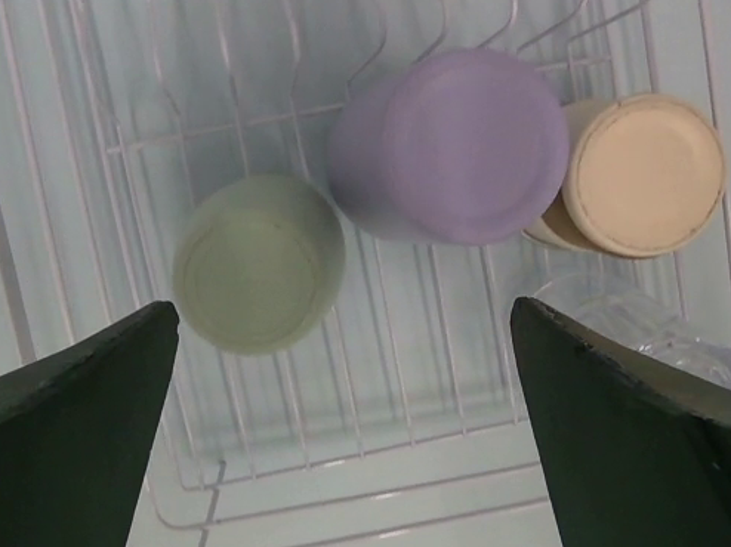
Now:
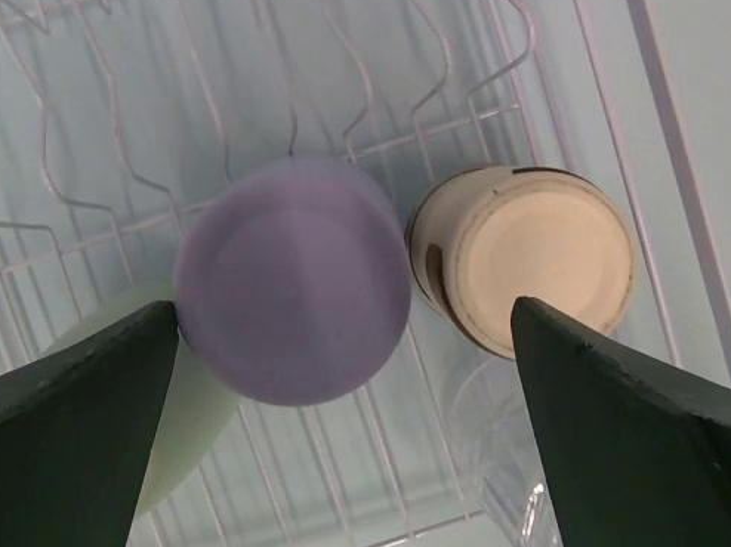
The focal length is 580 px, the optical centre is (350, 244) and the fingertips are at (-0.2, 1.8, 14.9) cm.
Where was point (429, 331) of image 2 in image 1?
[500, 251]
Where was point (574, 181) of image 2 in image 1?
[687, 104]
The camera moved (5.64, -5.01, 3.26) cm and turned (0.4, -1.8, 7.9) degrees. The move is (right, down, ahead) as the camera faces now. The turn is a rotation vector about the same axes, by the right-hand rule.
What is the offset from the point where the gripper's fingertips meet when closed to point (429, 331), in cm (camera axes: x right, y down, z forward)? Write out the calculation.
In image 1: (500, 251)
Lens distortion: small
Corrected for the turn = (500, 251) rotated by (-0.4, 1.8, -7.9) degrees = (519, 233)
Shift in y = 233 - 331 = -98 px
Pixels from centre = 233 - 244 = -11 px
Depth = (focal length * move down - pixels from centre * move ahead) / shift = (580 * (-5.01) - (-11) * 3.26) / (-98) = (-2905.8 - (-35.86)) / (-98) = -2869.94 / (-98) = 29.3 cm
Right of the camera = (x - centre x) * depth / focal length = (429 - 350) * 29.3 / 580 = 4.0 cm
Down from the camera = (y - centre y) * depth / focal length = (331 - 244) * 29.3 / 580 = 4.4 cm
Offset = (right, down, depth) - fingertips = (4.0, 4.4, 29.3) - (-0.2, 1.8, 14.9) = (4.2, 2.6, 14.4) cm
Would closing now pinch that exact spot? no
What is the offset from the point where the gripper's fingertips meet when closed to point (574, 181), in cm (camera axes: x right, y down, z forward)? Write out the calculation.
In image 1: (687, 104)
Lens distortion: small
Corrected for the turn = (687, 104) rotated by (-0.4, 1.8, -7.9) degrees = (688, 59)
Shift in y = 59 - 181 = -122 px
Pixels from centre = 59 - 244 = -185 px
Depth = (focal length * move down - pixels from centre * move ahead) / shift = (580 * (-5.01) - (-185) * 3.26) / (-122) = (-2905.8 - (-603.1)) / (-122) = -2302.7 / (-122) = 18.9 cm
Right of the camera = (x - centre x) * depth / focal length = (574 - 350) * 18.9 / 580 = 7.3 cm
Down from the camera = (y - centre y) * depth / focal length = (181 - 244) * 18.9 / 580 = -2.1 cm
Offset = (right, down, depth) - fingertips = (7.3, -2.1, 18.9) - (-0.2, 1.8, 14.9) = (7.5, -3.9, 4.0) cm
Would closing now pinch that exact spot? no
